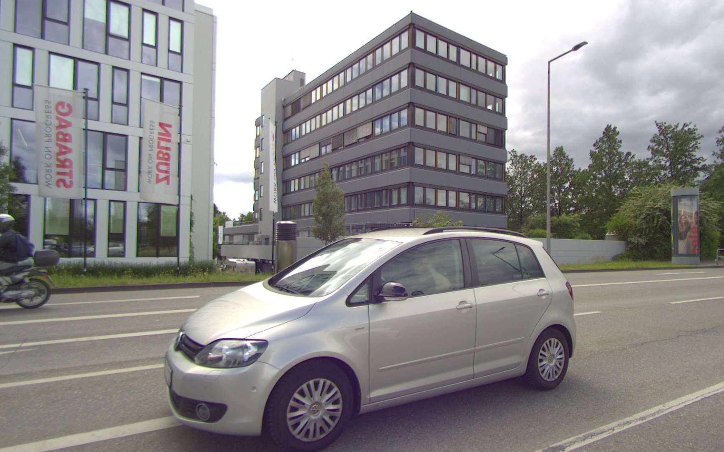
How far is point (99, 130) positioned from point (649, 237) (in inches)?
1475

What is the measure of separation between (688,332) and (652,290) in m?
6.04

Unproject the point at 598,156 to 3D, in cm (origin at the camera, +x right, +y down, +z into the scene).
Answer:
(3141, -879, 5408)

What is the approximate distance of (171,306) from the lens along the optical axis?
7.88m

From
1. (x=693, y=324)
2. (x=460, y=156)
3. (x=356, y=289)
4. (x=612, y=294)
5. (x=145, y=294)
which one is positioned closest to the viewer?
(x=356, y=289)

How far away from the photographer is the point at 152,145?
17.4 metres

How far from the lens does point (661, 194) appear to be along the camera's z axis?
3064 cm

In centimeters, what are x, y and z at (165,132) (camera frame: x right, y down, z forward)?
(-831, -381, 1763)

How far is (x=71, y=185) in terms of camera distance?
16164 millimetres

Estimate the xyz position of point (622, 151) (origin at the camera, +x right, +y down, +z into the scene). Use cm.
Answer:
(3467, -956, 5409)

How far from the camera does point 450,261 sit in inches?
145

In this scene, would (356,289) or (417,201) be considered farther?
(417,201)

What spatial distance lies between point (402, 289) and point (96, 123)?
23.9 m

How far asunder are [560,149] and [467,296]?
67.8 metres

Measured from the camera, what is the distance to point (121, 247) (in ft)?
74.5

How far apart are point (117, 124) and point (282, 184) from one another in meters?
35.2

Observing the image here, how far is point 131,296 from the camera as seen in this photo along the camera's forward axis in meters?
8.90

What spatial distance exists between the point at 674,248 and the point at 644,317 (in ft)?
77.6

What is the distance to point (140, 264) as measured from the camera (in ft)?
72.8

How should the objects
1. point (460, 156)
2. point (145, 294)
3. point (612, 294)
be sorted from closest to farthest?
point (145, 294)
point (612, 294)
point (460, 156)

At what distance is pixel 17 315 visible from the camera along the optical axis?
22.4 feet

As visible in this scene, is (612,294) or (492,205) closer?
(612,294)

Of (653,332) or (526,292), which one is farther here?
(653,332)
